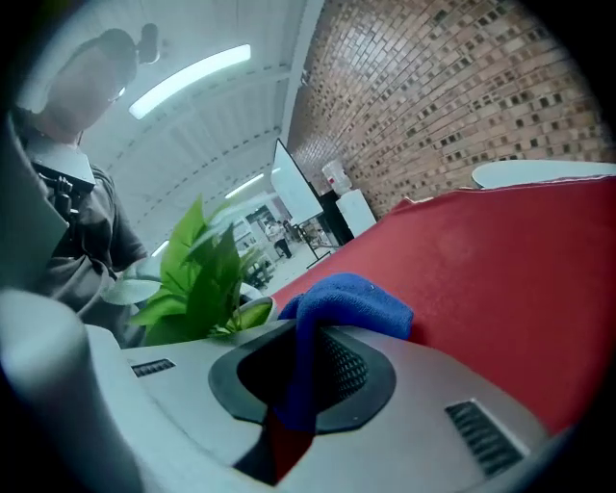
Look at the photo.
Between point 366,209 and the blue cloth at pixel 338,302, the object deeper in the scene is point 366,209.
